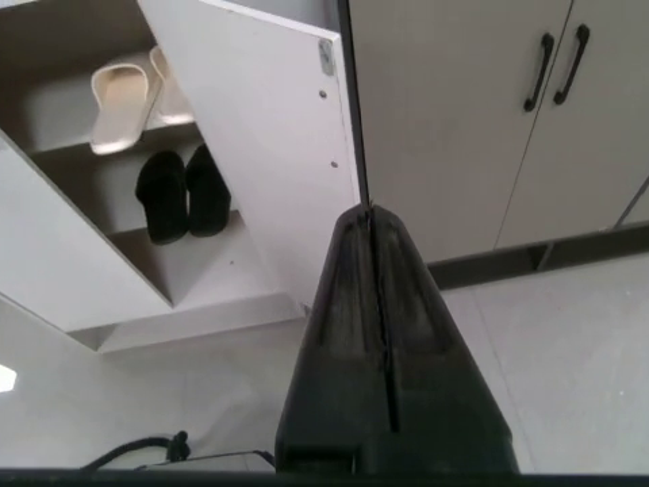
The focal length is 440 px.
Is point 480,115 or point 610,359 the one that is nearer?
point 480,115

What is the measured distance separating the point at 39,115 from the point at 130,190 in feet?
0.83

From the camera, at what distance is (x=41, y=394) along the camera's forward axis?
117.8 centimetres

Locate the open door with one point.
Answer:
(272, 135)

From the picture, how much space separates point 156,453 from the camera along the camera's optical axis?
41.24 inches

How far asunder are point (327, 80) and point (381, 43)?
8.72 inches

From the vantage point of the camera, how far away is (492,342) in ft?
3.65

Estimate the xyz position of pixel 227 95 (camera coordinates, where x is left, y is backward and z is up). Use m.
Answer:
(0.114, -0.515, 0.176)

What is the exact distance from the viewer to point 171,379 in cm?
115.8

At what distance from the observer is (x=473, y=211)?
91.7 centimetres

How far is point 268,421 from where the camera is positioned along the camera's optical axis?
3.506 feet

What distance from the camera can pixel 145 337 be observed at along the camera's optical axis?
120.2cm

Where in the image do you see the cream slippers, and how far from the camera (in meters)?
(129, 92), 0.719 meters

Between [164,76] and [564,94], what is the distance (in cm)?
64.9

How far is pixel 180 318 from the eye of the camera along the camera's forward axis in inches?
47.74

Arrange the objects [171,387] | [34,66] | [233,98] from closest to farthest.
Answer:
1. [233,98]
2. [34,66]
3. [171,387]

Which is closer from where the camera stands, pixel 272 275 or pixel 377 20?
pixel 377 20

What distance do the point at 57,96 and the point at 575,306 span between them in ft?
4.17

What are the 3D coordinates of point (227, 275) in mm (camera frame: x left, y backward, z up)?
(246, -1113, -80)
